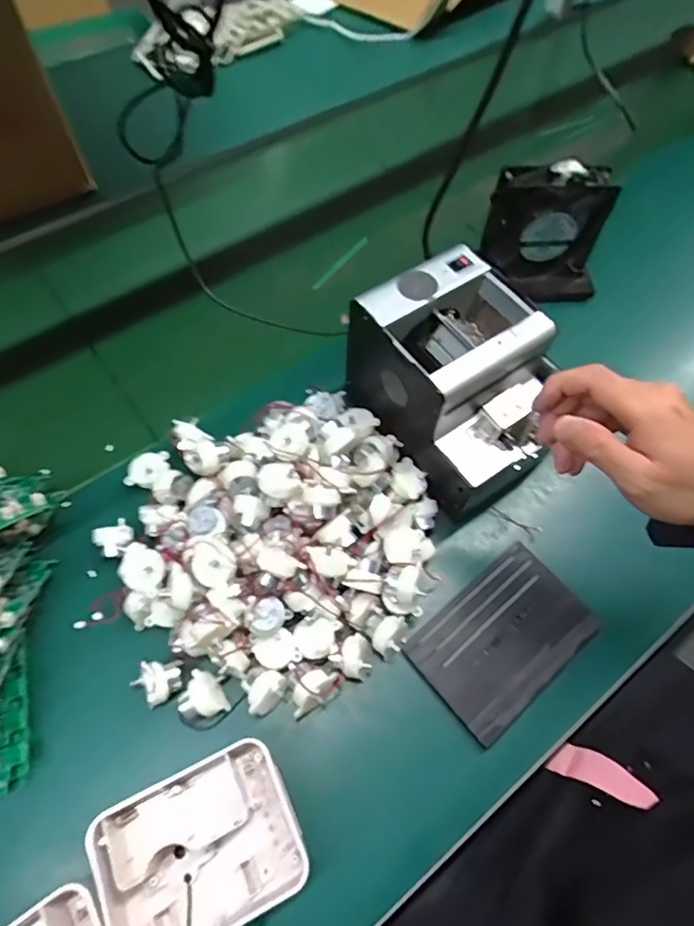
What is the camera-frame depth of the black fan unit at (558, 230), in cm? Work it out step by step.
Edges: (572, 157), (534, 303)
Real size across the view ≈ 17.2 cm
Size in pixels = sqrt((572 - 534)^2 + (303 - 157)^2) = 151 px
Focal length ≈ 530 px
Depth = focal length * real size / size in pixels = 530 * 17.2 / 151 = 60.4 cm
